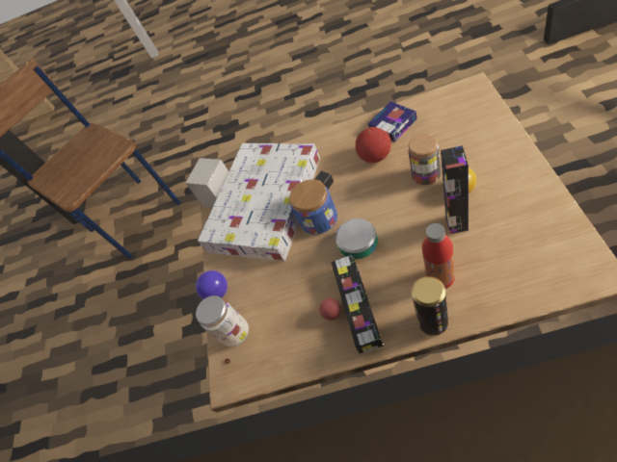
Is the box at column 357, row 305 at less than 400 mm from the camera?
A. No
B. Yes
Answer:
A
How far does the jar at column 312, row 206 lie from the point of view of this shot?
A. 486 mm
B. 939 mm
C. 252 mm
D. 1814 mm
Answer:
B
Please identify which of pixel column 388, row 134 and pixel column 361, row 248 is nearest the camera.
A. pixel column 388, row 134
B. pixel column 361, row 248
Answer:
B
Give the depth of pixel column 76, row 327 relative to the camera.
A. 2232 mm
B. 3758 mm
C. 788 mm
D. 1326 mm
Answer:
A
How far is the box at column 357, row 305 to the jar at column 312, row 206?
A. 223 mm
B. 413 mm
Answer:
A
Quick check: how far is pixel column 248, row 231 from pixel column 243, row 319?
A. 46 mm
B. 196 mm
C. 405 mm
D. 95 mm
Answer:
B
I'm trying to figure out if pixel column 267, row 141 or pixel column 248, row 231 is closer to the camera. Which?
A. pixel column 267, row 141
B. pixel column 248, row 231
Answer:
B
